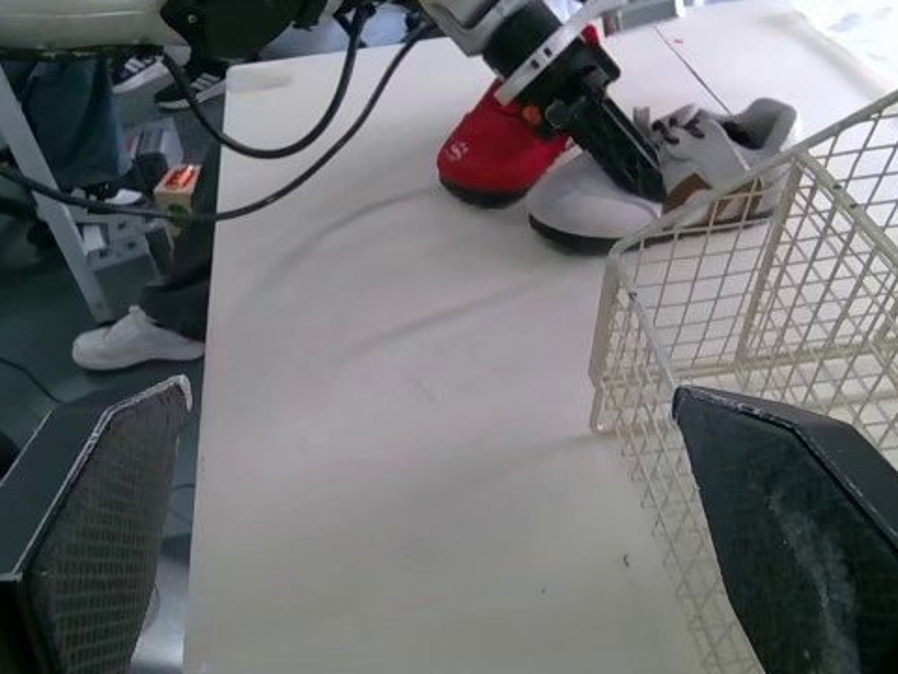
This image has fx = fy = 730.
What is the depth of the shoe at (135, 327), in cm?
146.0
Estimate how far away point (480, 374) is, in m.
0.395
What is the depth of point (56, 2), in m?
0.311
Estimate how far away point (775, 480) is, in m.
0.077
